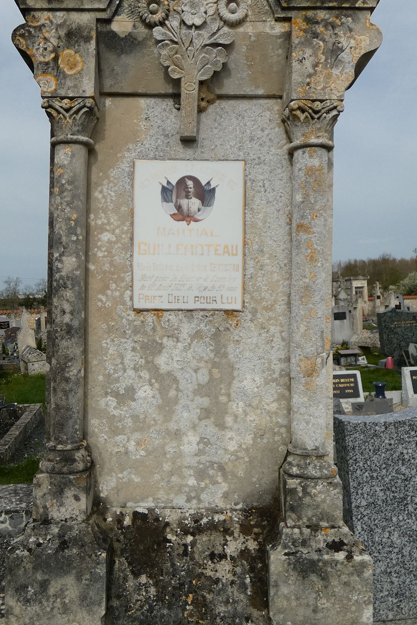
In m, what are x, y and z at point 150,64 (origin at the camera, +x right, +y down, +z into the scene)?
(-0.27, -1.15, 2.47)

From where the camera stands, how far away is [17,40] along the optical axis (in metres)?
2.34

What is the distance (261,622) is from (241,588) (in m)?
0.16

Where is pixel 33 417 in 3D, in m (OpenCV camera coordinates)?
(-3.30, 1.97, 9.93)

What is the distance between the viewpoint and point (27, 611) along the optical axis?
2222mm

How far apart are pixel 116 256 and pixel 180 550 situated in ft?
4.56

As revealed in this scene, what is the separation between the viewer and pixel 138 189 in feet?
8.24

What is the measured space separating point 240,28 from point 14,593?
269cm

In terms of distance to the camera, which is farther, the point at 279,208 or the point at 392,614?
the point at 392,614

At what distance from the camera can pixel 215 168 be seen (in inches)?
100.0

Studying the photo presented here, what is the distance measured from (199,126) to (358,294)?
75.6 feet

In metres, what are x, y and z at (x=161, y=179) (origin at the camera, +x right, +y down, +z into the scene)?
(-0.23, -0.63, 2.52)

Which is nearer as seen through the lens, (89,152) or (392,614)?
(89,152)

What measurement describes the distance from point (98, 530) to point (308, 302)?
1.39 metres

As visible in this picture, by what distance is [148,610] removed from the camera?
2.37 metres

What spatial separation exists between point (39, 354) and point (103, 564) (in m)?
13.7

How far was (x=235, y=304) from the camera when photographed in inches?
99.7

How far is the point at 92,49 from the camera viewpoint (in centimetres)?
235

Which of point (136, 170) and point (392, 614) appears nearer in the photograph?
point (136, 170)

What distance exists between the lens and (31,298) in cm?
3870

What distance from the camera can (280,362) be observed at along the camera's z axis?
8.36 ft
